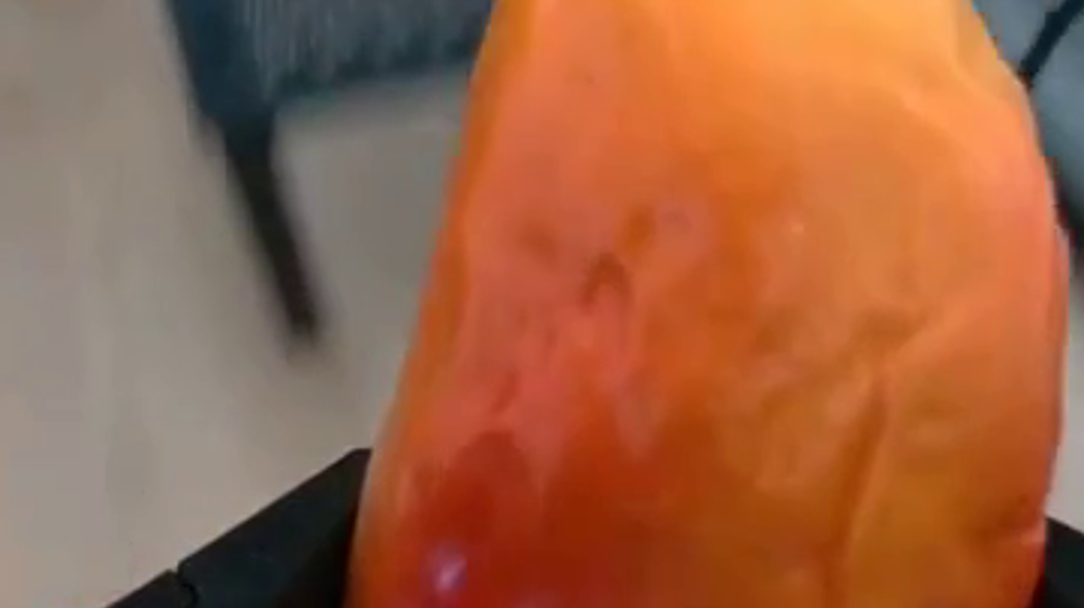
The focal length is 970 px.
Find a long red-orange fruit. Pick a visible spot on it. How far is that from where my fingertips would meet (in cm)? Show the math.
Where the fingertips would meet: at (613, 484), depth ~ 10.9 cm
Long red-orange fruit: at (700, 540), depth ~ 6.6 cm
Ahead = object depth - fingertip depth = 6.6 - 10.9 = -4.3 cm
Right of the fingertips ~ 0.2 cm
Down from the fingertips ~ -0.3 cm
Straight-line distance = sqrt(ahead**2 + right**2 + down**2) = sqrt((-4.3)**2 + 0.2**2 + (-0.3)**2) = 4.3 cm
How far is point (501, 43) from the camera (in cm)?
7.5
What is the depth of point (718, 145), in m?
0.07
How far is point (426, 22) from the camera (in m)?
0.27
